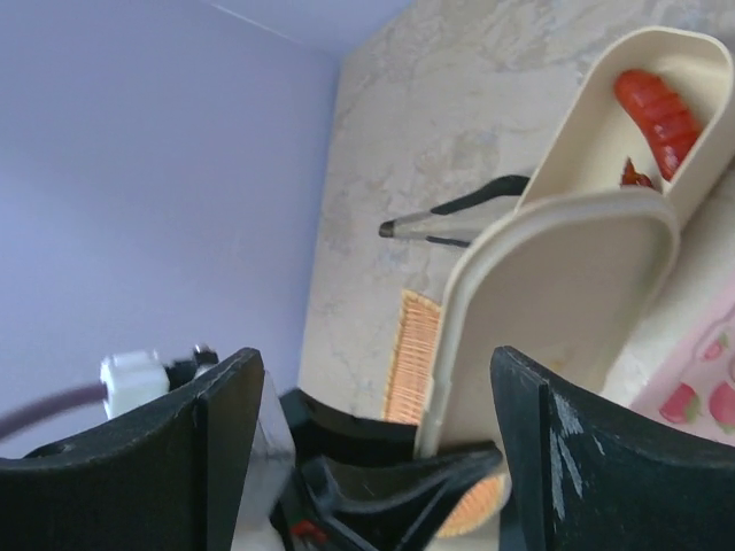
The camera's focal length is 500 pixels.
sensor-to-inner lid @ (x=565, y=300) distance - 20 cm
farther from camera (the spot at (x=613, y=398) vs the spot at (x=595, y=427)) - the spot at (x=613, y=398)
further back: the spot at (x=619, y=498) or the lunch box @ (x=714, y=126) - the lunch box @ (x=714, y=126)
